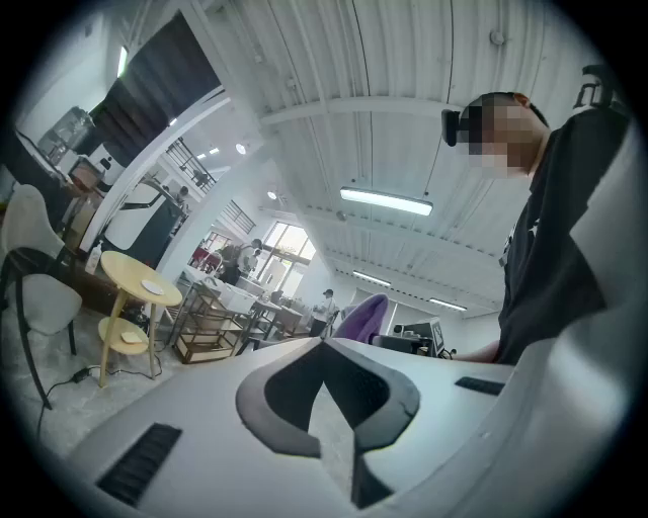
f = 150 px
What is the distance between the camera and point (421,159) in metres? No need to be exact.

1.3 meters

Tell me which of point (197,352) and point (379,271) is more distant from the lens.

point (379,271)

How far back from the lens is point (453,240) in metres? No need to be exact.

2.1 meters

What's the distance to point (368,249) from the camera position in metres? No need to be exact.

3.6 meters

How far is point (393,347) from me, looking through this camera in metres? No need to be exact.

0.2 meters

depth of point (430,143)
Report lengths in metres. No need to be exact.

1.1 meters

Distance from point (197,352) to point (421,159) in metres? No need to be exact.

3.0 meters

